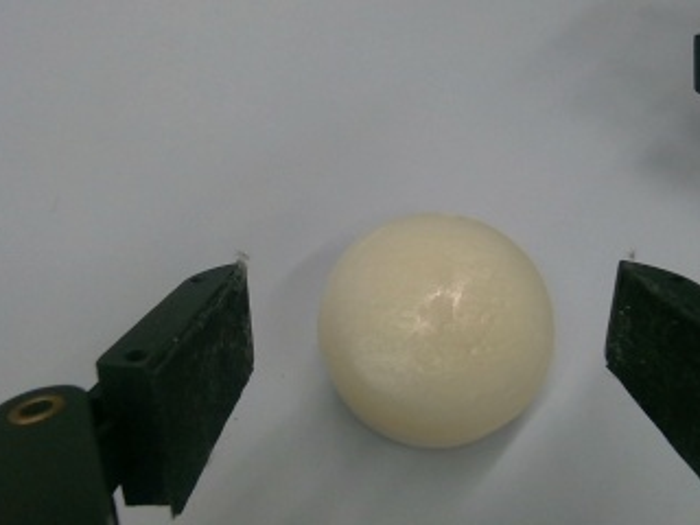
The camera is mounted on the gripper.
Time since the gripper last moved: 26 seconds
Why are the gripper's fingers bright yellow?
They aren't yellow; the gripper's fingers are dark, nearly black.
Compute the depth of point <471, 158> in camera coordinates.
About 7.8 inches.
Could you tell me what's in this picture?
A smooth, rounded cream-coloured object sits on a plain pale surface between two dark gripper fingers.
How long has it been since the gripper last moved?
26 seconds
